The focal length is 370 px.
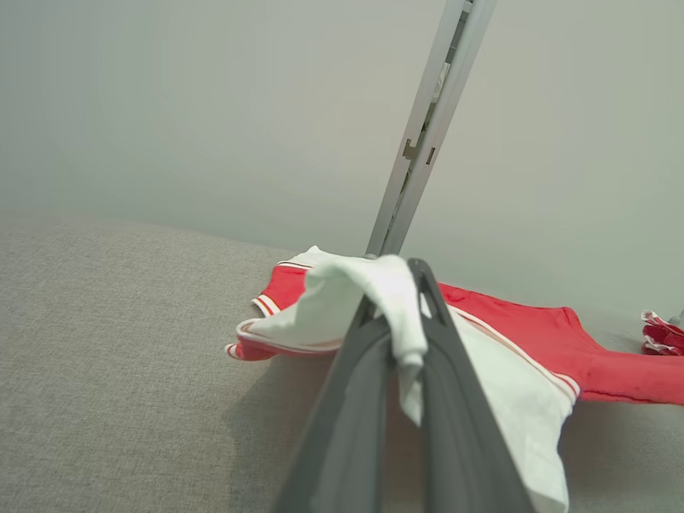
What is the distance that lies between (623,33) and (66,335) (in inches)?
37.72

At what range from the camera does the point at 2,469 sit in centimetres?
20.8

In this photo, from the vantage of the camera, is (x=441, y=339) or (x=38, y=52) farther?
(x=38, y=52)

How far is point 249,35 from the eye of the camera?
0.600 m

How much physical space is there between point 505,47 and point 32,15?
0.761 meters

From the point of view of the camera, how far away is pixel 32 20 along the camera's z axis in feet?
1.866

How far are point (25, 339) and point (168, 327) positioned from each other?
0.299 ft

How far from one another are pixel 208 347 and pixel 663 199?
1055mm

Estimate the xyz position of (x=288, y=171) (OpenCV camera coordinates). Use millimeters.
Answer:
(-98, -163, 713)

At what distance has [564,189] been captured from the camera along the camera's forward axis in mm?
770

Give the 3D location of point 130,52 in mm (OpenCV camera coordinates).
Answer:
(-330, -322, 603)

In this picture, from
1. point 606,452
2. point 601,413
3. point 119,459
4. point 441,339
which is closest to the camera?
point 441,339

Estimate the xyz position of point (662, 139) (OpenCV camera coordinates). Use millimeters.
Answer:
(733, -270, 731)

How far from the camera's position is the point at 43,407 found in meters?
0.241

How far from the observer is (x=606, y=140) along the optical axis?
0.725 m

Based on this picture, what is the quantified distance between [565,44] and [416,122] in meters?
0.323

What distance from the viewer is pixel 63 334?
0.291m

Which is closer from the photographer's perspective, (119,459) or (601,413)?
(119,459)

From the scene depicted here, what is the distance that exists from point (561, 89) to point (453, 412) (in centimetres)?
82.4

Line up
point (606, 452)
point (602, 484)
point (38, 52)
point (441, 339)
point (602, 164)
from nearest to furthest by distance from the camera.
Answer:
point (441, 339)
point (602, 484)
point (606, 452)
point (38, 52)
point (602, 164)

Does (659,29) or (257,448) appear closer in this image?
(257,448)

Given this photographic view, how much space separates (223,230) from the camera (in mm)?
757

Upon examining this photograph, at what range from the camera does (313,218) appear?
2.498 ft
